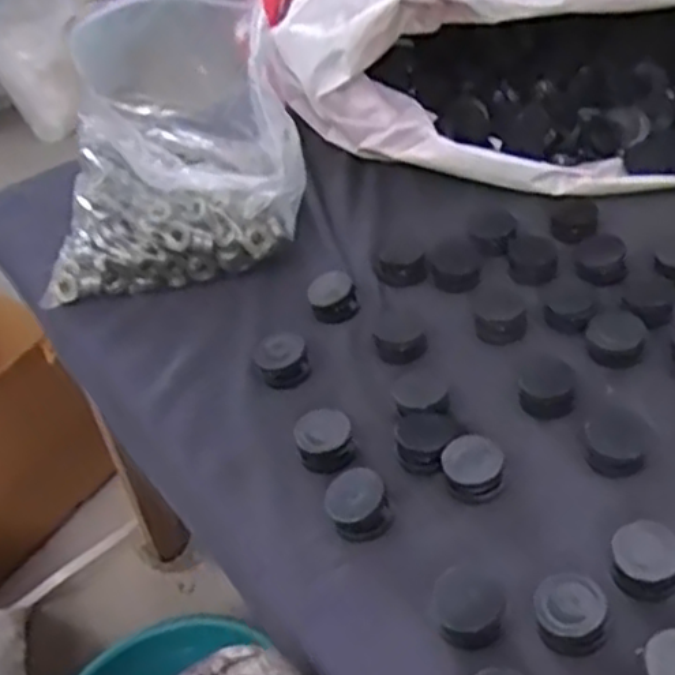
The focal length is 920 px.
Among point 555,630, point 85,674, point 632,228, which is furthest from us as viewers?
point 85,674

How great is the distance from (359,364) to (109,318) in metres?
0.198

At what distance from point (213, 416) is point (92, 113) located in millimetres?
317

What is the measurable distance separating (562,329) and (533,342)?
21 mm

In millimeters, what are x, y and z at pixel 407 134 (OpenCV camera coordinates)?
(54, -158, 707)

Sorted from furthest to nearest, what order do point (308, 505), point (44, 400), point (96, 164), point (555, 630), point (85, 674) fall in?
point (44, 400) > point (85, 674) > point (96, 164) > point (308, 505) > point (555, 630)

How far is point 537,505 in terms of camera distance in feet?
1.591

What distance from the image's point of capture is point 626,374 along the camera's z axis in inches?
21.95

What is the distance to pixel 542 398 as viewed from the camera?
0.540 meters

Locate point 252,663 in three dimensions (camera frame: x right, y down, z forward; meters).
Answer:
(-0.044, 0.171, 0.484)

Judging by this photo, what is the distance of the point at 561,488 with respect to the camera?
1.620 ft

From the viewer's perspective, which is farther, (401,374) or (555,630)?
(401,374)

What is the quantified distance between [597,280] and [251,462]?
26.7 centimetres

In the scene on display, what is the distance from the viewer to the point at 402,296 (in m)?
0.641

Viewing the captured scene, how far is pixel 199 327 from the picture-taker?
63.6 cm

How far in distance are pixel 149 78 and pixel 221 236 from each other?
26.1 cm

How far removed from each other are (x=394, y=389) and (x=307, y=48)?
0.285 m

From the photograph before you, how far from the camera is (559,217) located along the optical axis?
2.248ft

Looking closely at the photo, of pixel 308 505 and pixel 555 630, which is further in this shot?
pixel 308 505

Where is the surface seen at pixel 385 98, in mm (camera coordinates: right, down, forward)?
(38, -192, 733)

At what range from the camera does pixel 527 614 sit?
1.415 feet

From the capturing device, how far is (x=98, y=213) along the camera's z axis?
0.691 m

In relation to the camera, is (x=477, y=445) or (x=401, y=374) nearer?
(x=477, y=445)
